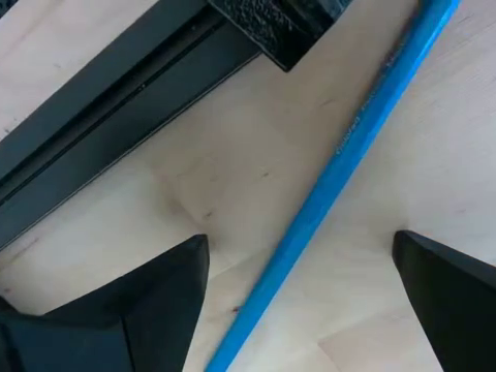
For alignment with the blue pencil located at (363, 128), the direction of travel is right.
